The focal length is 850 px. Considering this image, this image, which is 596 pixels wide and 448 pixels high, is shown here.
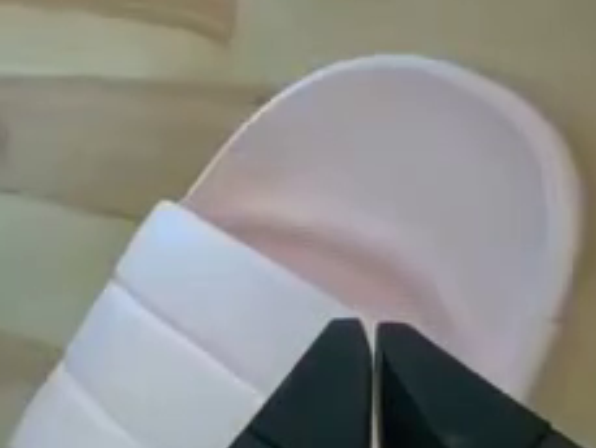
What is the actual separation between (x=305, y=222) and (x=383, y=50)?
0.160ft

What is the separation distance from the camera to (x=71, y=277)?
0.27 m

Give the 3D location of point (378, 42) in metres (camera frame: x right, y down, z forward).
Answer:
(0.021, -0.047, 0.218)

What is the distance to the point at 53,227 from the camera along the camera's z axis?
277 millimetres

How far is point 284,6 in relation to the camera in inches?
9.21

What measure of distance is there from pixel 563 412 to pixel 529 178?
5.3cm

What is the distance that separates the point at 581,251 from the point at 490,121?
0.118 ft

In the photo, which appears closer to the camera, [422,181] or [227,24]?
[422,181]

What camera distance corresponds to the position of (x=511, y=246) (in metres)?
0.19

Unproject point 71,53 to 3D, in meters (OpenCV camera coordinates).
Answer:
(-0.074, -0.056, 0.277)

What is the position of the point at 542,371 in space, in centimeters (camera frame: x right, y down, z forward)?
(5.5, 3.3, 19.0)

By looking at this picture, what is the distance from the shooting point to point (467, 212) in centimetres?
19.5

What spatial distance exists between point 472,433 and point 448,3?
0.504 feet

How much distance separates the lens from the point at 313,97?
0.22m

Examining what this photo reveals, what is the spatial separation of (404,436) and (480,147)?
0.12 m

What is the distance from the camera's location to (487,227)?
193mm

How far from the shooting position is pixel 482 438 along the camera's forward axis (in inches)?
2.90

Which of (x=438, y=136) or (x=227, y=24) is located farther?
(x=227, y=24)

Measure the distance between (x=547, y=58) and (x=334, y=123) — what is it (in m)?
0.05

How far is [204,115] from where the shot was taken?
24.7 cm
